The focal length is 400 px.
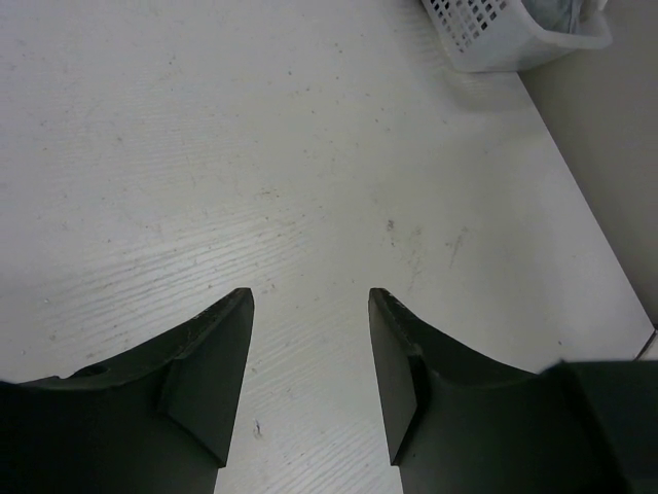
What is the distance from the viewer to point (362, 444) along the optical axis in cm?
27.5

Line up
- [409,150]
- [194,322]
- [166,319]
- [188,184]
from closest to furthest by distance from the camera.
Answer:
[194,322] < [166,319] < [188,184] < [409,150]

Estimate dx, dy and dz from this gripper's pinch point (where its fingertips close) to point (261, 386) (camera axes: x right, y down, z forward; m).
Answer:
(-0.033, 0.068, 0.103)

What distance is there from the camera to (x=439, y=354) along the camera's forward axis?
85 millimetres

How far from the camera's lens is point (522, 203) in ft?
1.559

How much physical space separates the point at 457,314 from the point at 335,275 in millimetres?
129

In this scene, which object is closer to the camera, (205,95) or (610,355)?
(205,95)

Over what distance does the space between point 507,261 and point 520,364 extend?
0.348 ft

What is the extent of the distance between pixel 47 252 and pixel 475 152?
1.380 feet

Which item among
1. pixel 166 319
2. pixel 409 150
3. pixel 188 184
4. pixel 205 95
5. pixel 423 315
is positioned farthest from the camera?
pixel 409 150

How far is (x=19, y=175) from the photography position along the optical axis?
0.722 feet

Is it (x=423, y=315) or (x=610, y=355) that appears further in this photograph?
(x=610, y=355)

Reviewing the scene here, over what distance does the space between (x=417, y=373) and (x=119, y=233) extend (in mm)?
214

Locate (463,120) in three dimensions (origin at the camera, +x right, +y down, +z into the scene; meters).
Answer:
(0.165, -0.154, 0.465)

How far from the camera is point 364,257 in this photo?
32.6cm

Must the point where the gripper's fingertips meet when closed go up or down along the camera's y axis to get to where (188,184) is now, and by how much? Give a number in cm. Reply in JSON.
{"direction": "up", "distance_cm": 6.2}

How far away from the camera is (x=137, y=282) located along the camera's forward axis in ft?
0.768

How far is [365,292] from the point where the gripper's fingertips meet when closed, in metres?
0.172

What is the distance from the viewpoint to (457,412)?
56 millimetres

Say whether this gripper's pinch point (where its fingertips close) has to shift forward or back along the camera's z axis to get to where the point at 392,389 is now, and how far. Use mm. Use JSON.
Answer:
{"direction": "back", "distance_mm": 43}

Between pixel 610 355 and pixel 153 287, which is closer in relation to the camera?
pixel 153 287

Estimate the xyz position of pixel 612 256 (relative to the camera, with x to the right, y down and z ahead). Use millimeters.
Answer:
(405, 5, 551)

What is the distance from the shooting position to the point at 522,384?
42mm

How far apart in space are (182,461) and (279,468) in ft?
0.604

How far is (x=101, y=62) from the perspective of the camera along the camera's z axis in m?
0.265

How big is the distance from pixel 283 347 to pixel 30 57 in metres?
0.239

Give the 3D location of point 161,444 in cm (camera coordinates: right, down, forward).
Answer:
(-2.8, 3.4, 7.1)
